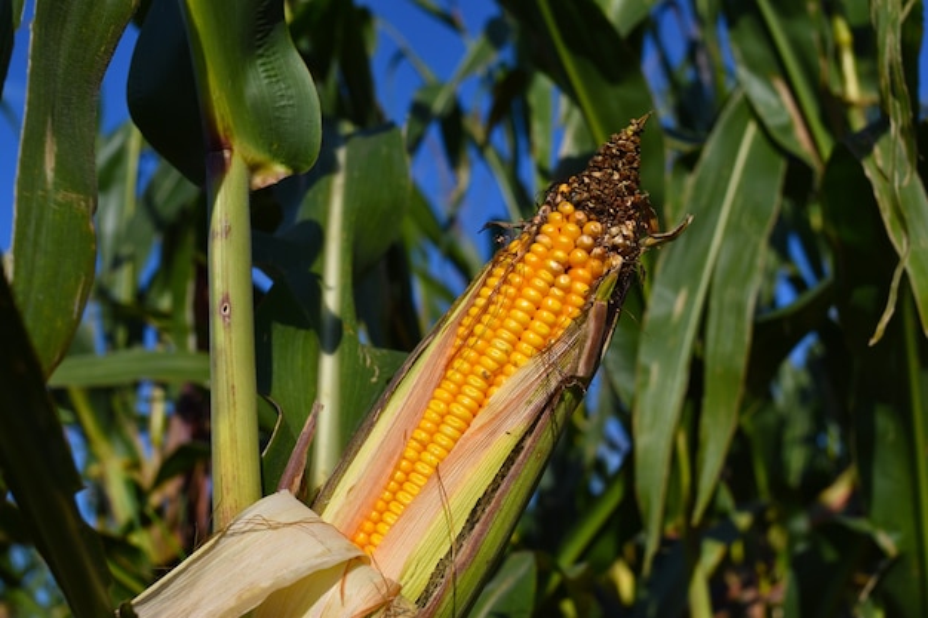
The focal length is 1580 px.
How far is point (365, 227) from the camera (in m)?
0.75
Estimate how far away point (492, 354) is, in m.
0.54
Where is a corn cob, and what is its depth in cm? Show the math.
Position in the image: (522, 309)
Opposite edges: (356, 543), (644, 119)
Span in pixels = √((644 − 356)² + (543 − 119)²) = 513 px
Real span ≈ 17.5 cm
Distance from the camera = focal length × real span / span in pixels = 1580 × 17.5 / 513 = 53.9 cm
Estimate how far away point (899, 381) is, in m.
0.80
